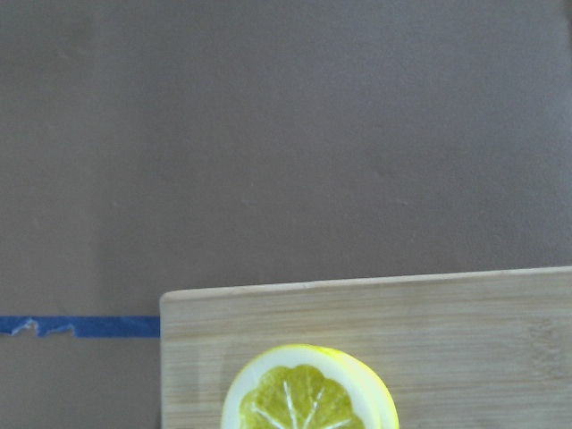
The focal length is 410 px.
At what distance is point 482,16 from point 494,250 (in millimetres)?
116

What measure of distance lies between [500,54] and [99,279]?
8.89 inches

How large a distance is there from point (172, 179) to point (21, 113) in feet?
0.310

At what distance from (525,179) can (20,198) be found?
25.2 cm

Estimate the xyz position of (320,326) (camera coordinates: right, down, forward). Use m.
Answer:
(0.014, 0.048, 0.174)

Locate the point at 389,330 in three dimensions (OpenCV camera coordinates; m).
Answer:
(0.042, 0.048, 0.171)

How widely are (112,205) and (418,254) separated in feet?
0.502

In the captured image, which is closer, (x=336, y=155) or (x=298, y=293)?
(x=298, y=293)

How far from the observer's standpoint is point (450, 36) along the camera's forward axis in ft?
0.672

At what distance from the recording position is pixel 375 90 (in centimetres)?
20.5

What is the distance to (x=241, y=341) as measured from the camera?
0.176 meters

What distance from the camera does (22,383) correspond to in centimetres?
20.2

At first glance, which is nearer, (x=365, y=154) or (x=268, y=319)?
(x=268, y=319)

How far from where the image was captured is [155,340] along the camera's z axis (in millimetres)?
198

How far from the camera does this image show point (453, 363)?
6.55 inches

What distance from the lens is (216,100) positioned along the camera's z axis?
212mm

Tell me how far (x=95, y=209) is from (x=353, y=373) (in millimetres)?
149

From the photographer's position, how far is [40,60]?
0.741ft

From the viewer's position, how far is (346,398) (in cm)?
15.0

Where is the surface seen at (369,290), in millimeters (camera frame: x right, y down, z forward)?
(35, 33, 174)

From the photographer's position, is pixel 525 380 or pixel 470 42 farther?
pixel 470 42
